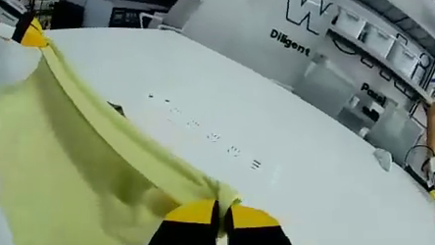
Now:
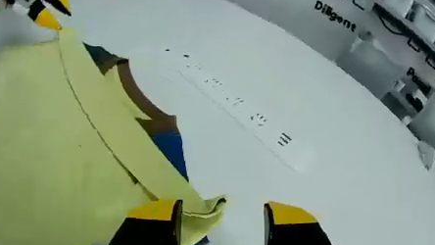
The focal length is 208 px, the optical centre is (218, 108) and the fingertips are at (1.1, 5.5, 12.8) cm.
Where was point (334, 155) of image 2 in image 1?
[298, 171]
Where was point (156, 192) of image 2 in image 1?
[178, 199]
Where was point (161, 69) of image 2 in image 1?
[149, 114]
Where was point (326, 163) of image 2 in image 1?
[292, 178]
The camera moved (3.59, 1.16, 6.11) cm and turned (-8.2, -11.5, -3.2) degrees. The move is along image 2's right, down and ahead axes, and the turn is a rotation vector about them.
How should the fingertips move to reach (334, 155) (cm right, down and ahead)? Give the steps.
Match in image 1: (298, 171)
Lens distortion: too large to triangulate
Depth ≈ 26.5 cm
Right of the camera ≈ 17.0 cm
Down from the camera ≈ 6.9 cm
From the fingertips = (right, down, depth) − fingertips = (17.0, 6.9, 26.5) − (1.1, 5.5, 12.8) = (15.9, 1.4, 13.7) cm
Would closing now pinch that exact spot? no
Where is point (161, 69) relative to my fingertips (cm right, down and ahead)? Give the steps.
Match in image 1: (149, 114)
Lens distortion: small
Corrected for the turn = (149, 114) rotated by (8.2, 11.5, 3.2) degrees = (193, 82)
Parallax in x = 193 − 161 = 32 px
Pixels from centre = 193 − 218 = -25 px
Depth = (focal length × move right − pixels from centre × move ahead) ÷ parallax = (208 × 3.59 − (-25) × 6.11) ÷ 32 = (746.72 − (-152.75)) ÷ 32 = 899.47 ÷ 32 = 28.1 cm
Right of the camera ≈ -8.1 cm
Down from the camera ≈ -5.6 cm
From the fingertips = (right, down, depth) − fingertips = (-8.1, -5.6, 28.1) − (1.1, 5.5, 12.8) = (-9.2, -11.1, 15.3) cm
Would closing now pinch that exact spot? no
